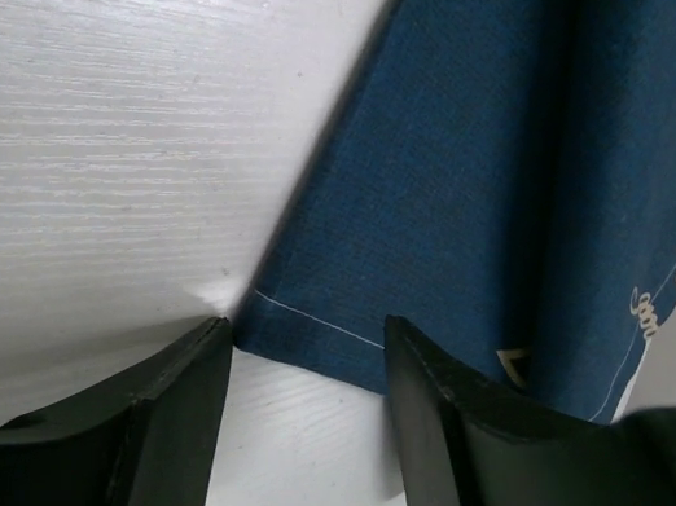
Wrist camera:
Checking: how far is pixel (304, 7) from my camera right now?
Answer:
approx. 13.2cm
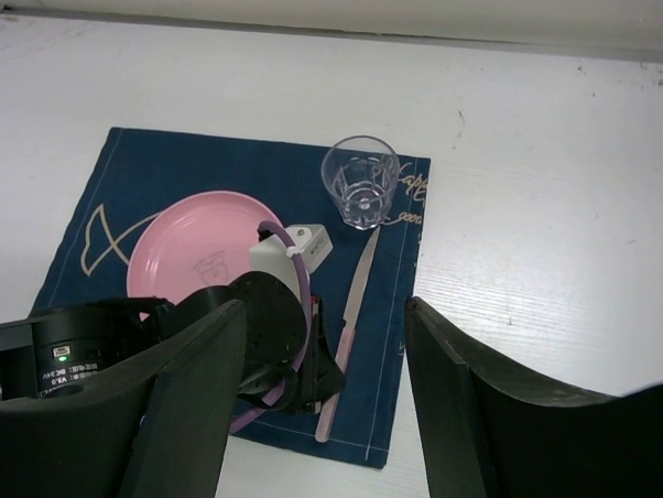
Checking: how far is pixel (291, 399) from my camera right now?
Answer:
approx. 33.9cm
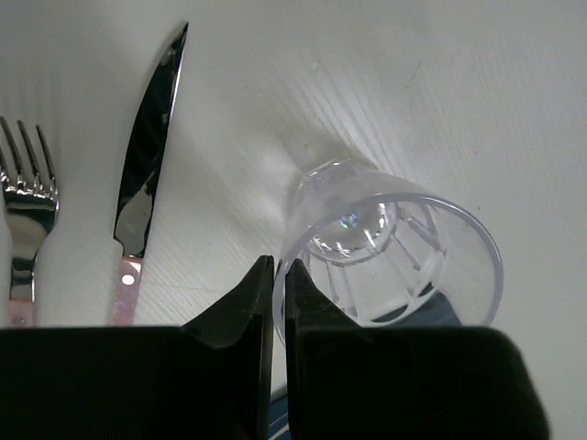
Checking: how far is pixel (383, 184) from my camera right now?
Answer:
approx. 20.2cm
